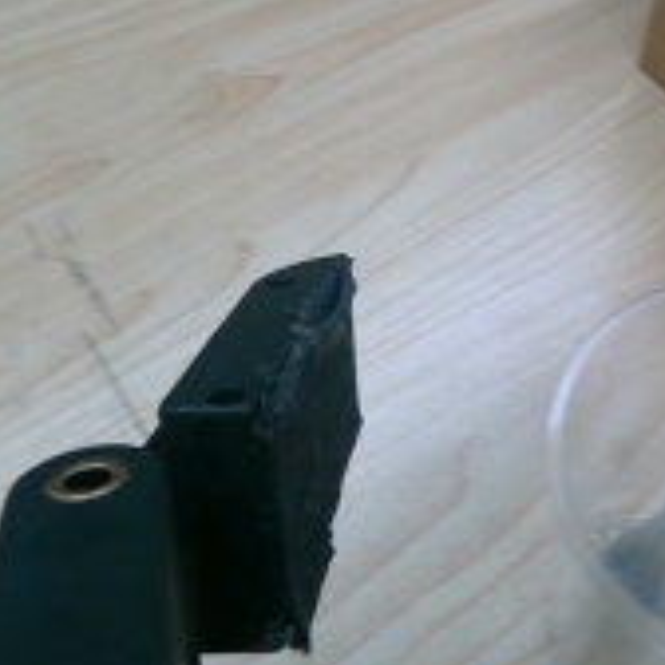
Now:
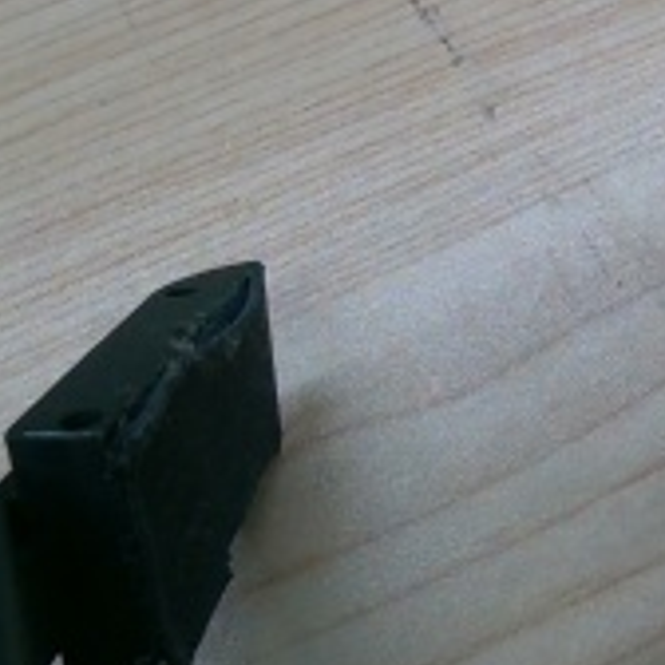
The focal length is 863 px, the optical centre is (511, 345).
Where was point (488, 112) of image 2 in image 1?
hidden
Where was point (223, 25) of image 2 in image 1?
hidden
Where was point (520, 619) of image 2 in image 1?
out of view
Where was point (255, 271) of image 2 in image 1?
on the gripper
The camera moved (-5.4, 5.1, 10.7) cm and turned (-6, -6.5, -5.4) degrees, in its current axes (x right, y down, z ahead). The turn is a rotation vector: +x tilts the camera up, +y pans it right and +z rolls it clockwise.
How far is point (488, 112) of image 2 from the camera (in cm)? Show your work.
Same point in image 1: hidden, so can't triangulate
Estimated depth: about 12.5 cm
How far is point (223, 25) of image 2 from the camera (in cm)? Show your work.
Same point in image 1: hidden, so can't triangulate
Estimated depth: about 13.2 cm
